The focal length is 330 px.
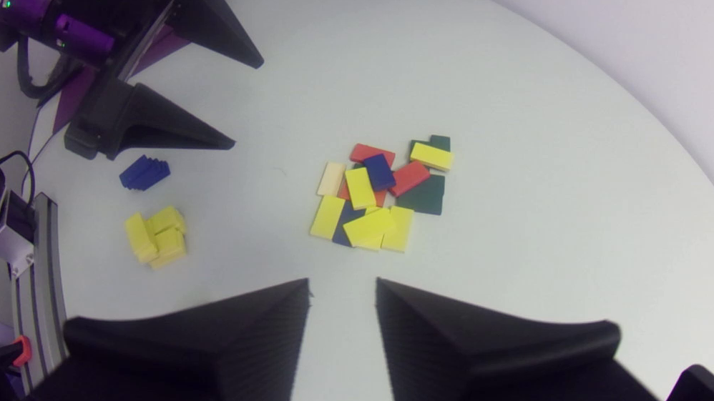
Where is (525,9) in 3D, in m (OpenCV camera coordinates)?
(0.345, -0.387, 0.517)

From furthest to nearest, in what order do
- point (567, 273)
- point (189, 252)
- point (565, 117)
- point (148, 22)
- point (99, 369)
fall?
point (565, 117), point (189, 252), point (567, 273), point (148, 22), point (99, 369)

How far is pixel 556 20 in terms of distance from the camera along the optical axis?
0.471m

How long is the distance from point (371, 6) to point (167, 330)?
61.5cm

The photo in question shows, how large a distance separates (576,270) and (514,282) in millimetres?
72

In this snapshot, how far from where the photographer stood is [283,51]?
17.93 inches

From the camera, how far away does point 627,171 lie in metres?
0.314

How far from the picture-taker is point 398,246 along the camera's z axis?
0.914 feet

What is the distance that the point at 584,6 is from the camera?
40.2 centimetres

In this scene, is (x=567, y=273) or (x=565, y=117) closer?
(x=567, y=273)

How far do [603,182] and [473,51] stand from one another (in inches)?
10.65

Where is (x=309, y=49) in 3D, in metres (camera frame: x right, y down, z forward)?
(-0.070, -0.227, 0.453)

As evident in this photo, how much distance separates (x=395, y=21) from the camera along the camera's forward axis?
1.614ft

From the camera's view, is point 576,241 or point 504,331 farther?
point 576,241

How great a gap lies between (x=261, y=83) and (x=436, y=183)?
272mm

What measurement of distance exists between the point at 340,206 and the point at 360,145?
0.076 metres

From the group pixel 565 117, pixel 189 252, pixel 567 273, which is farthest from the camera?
pixel 565 117

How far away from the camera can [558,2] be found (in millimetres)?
444

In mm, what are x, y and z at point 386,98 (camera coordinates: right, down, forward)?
(36, -123, 383)

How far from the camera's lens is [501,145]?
33.8 cm

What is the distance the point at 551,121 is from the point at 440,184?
19.8 centimetres

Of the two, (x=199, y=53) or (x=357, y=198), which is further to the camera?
(x=199, y=53)

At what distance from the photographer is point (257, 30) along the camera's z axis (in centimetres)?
50.6
